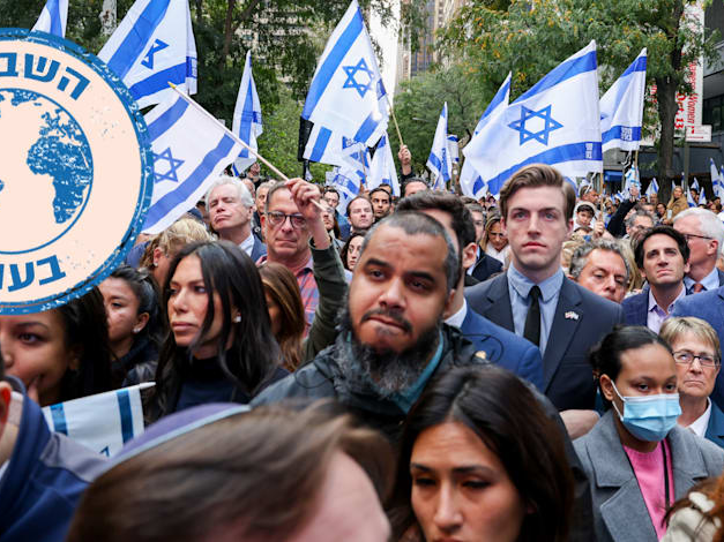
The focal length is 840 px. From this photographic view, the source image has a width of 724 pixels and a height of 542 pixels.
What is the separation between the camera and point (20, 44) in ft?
7.13

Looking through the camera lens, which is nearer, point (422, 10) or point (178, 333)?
point (178, 333)

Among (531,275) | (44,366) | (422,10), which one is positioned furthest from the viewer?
(422,10)

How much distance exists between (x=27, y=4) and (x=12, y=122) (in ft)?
80.3

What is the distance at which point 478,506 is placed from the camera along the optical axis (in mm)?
2219

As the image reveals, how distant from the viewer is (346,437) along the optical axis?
4.11 ft

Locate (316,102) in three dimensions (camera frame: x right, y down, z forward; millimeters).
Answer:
(-418, -1580, 7870)

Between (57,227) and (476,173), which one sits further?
(476,173)

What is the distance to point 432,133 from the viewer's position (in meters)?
49.2

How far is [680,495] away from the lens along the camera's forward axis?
3156mm

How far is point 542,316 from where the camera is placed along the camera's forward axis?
400cm

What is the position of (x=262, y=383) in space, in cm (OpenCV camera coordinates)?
(-38, 43, 324)

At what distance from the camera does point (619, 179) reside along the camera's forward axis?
33.9 meters

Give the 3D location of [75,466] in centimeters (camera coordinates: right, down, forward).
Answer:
(-63, 43, 188)

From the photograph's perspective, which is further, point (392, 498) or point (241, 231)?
point (241, 231)

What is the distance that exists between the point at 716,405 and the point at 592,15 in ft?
63.4

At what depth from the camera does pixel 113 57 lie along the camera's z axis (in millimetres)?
7548

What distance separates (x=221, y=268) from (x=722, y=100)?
39.7 meters

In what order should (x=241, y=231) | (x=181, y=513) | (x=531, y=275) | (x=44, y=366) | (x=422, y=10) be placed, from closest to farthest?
(x=181, y=513)
(x=44, y=366)
(x=531, y=275)
(x=241, y=231)
(x=422, y=10)

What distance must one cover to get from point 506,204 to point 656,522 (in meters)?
1.90

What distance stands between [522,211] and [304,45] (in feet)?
77.7

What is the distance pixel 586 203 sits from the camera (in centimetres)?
1113

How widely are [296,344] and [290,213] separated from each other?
129 cm
